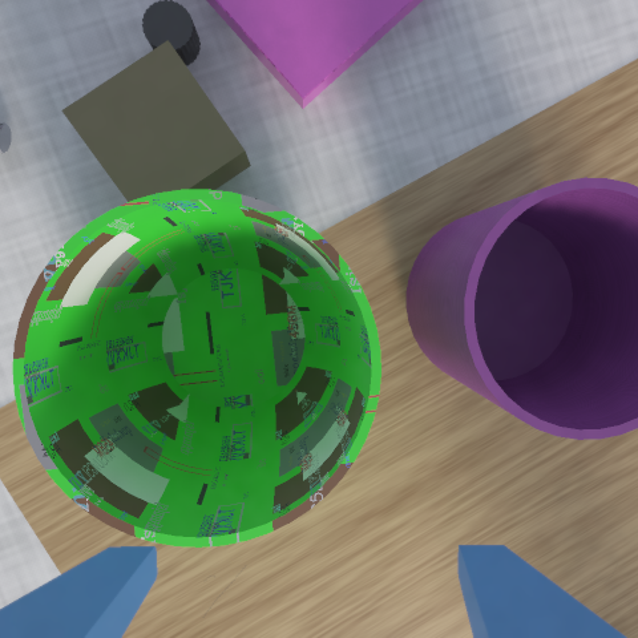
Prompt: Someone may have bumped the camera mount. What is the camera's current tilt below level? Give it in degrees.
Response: 86

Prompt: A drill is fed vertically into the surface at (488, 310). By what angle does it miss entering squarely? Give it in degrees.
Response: 0

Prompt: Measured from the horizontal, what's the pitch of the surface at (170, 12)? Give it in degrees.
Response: 0

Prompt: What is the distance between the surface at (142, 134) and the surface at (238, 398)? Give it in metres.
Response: 0.111

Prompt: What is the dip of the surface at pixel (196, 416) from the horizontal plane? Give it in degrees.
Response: 66

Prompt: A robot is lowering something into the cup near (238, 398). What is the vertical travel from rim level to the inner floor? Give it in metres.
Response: 0.098

